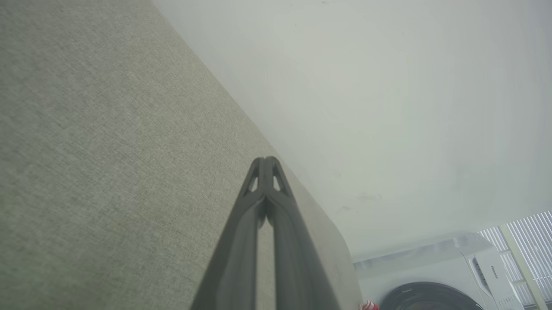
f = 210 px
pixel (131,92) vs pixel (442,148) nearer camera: pixel (131,92)
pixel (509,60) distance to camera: 52.3 cm
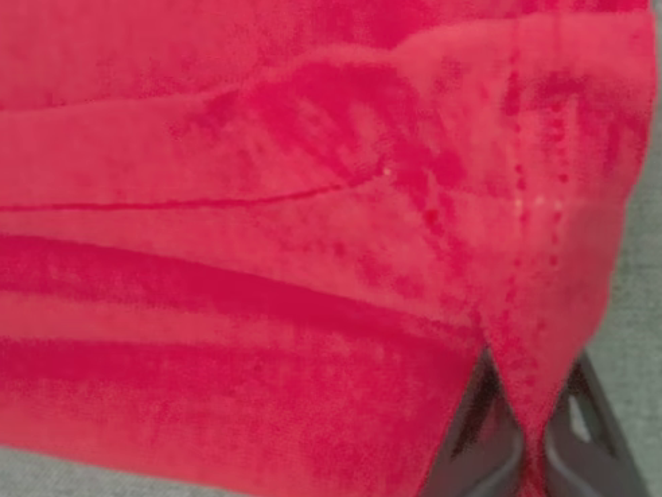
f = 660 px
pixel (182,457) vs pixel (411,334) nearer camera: pixel (411,334)
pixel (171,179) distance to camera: 12.1 cm
